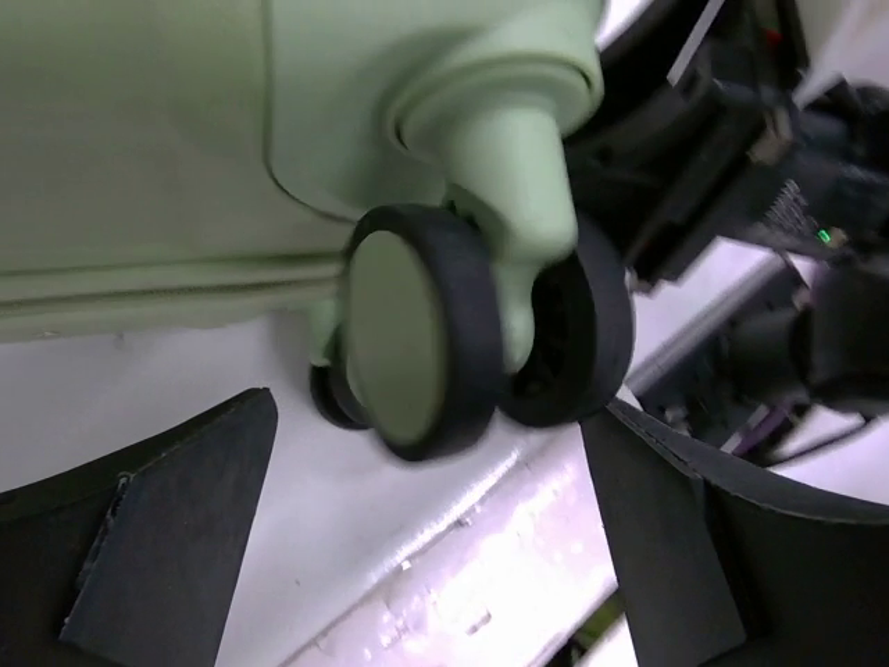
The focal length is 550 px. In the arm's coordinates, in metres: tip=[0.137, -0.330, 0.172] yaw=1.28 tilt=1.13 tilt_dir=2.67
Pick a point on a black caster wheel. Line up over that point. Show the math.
Black caster wheel: pixel (418, 327)
Spot straight below the gripper: (336, 428)
Gap right in the picture ≈ -0.019 m (measured parallel to the ground, though from here the point appears right of the landing spot)
Gap up in the picture ≈ 0.008 m
Picture right, in the arm's axes = (cos(yaw), sin(yaw)) = (cos(1.28), sin(1.28)) = (0.287, 0.958)
Picture up, in the arm's axes = (-sin(yaw), cos(yaw)) = (-0.958, 0.287)
Move = gap right × picture right + gap up × picture up = -0.019 × (0.287, 0.958) + 0.008 × (-0.958, 0.287) = (-0.013, -0.016) m
Target = tip + move = (0.137, -0.330) + (-0.013, -0.016) = (0.124, -0.346) m
Distance to move = √((-0.013)² + (-0.016)²) = 0.021 m
Already lined up (within 0.02 m)? 0.021 ≥ 0.02, so no
